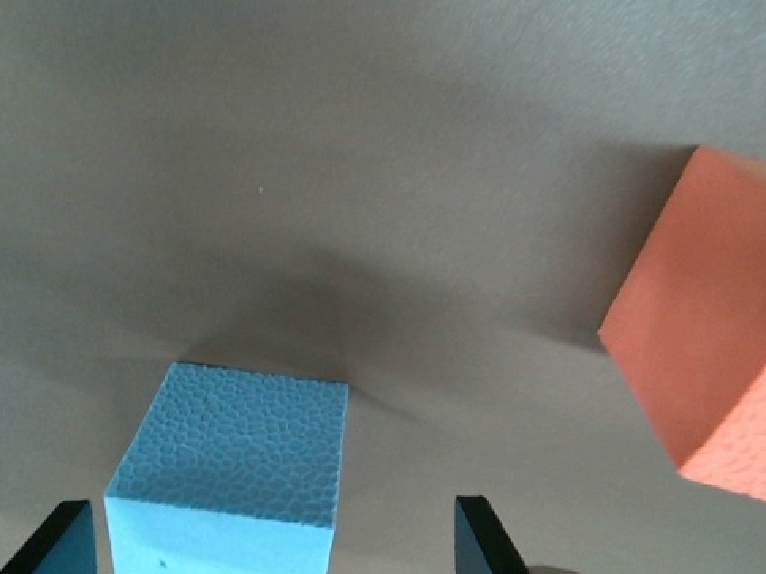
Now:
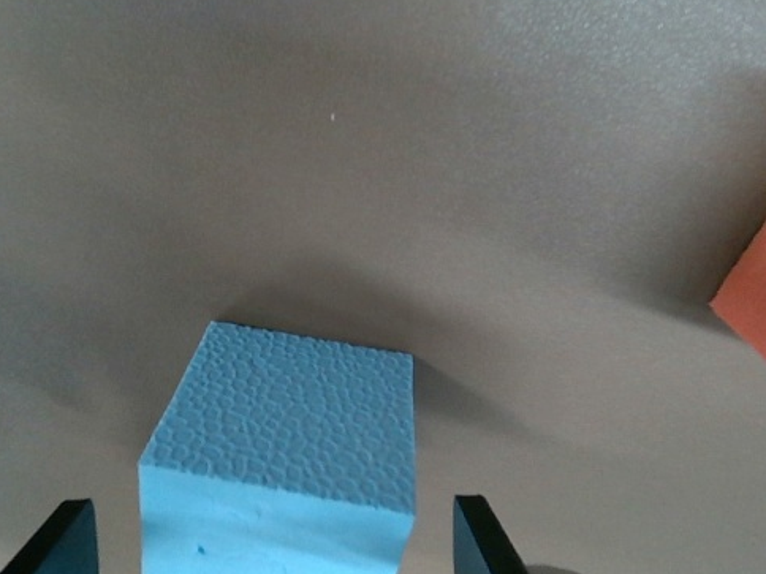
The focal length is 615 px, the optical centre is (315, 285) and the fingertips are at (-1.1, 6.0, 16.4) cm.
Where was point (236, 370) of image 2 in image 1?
[192, 408]
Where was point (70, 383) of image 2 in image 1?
[55, 419]
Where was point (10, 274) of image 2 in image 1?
out of view
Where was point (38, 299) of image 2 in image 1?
[23, 348]
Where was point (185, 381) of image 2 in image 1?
[147, 420]
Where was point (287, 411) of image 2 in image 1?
[233, 443]
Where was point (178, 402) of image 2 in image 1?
[139, 439]
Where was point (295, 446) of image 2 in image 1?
[238, 474]
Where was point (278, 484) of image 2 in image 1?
[222, 508]
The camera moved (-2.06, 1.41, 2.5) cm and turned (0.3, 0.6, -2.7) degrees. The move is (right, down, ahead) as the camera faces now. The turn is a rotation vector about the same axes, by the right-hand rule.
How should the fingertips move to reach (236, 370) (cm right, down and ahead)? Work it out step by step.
Match in image 1: (192, 408)
Lens distortion: small
With the camera's turn undone = (192, 408) rotated by (-0.3, -0.6, 2.7) degrees = (179, 406)
Shift in x = 179 - 236 = -57 px
Pixels from centre = 179 - 315 = -136 px
Depth = (focal length × move right - pixels from centre × move ahead) / shift = (615 × (-2.06) - (-136) × 2.5) / (-57) = (-1266.9 - (-340)) / (-57) = -926.9 / (-57) = 16.3 cm
Right of the camera = (x - centre x) × depth / focal length = (236 - 315) × 16.3 / 615 = -2.1 cm
Down from the camera = (y - centre y) × depth / focal length = (370 - 285) × 16.3 / 615 = 2.3 cm
Offset = (right, down, depth) - fingertips = (-2.1, 2.3, 16.3) - (-1.1, 6.0, 16.4) = (-1.0, -3.7, -0.1) cm
Between the fingers? no
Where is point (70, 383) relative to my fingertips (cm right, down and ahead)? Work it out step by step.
Match in image 1: (55, 419)
Lens distortion: small
With the camera's turn undone = (55, 419) rotated by (-0.3, -0.6, 2.7) degrees = (41, 410)
Shift in x = 41 - 70 = -29 px
Pixels from centre = 41 - 315 = -274 px
Depth = (focal length × move right - pixels from centre × move ahead) / shift = (615 × (-2.06) - (-274) × 2.5) / (-29) = (-1266.9 - (-685)) / (-29) = -581.9 / (-29) = 20.1 cm
Right of the camera = (x - centre x) × depth / focal length = (70 - 315) × 20.1 / 615 = -8.0 cm
Down from the camera = (y - centre y) × depth / focal length = (383 - 285) × 20.1 / 615 = 3.2 cm
Offset = (right, down, depth) - fingertips = (-8.0, 3.2, 20.1) - (-1.1, 6.0, 16.4) = (-6.9, -2.8, 3.7) cm
Between the fingers? no
